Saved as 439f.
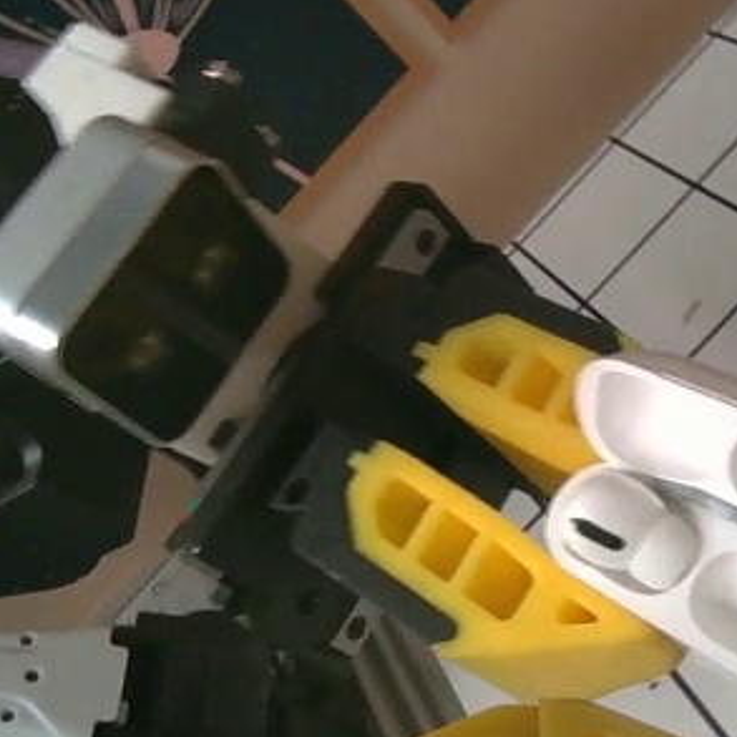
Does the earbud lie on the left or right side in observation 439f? right
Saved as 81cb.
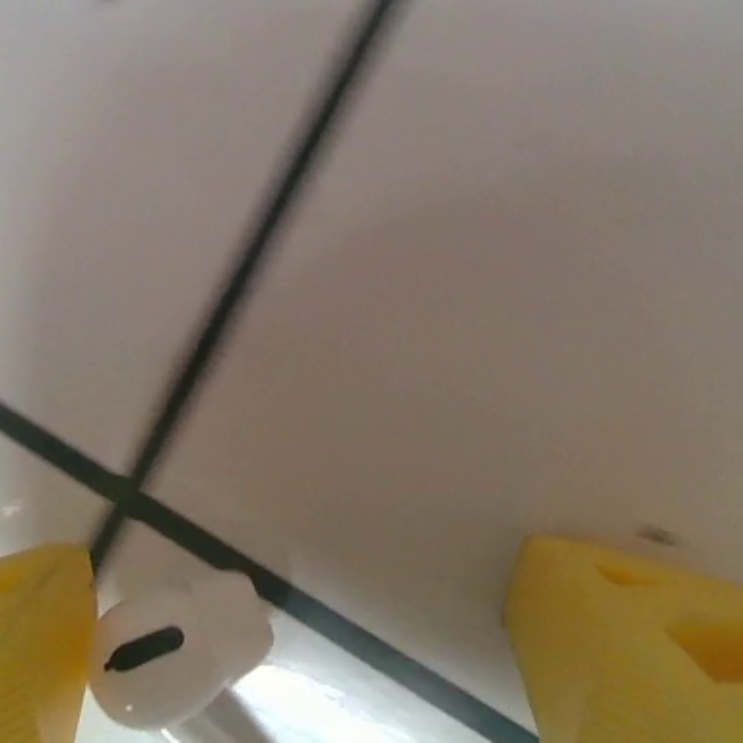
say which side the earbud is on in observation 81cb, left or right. left
